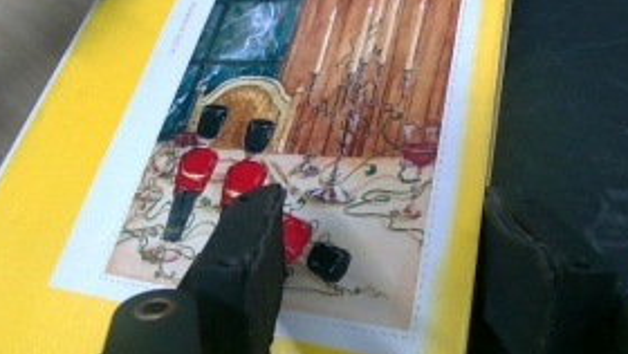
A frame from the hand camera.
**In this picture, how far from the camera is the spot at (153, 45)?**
16.6 centimeters or so.

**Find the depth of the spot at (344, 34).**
Maybe 12.7 centimeters.

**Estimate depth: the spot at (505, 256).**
Roughly 7.8 centimeters.

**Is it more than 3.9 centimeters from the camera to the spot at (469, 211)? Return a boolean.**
True

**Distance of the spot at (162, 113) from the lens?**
It's roughly 14.7 centimeters from the lens.

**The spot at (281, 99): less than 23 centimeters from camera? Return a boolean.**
True

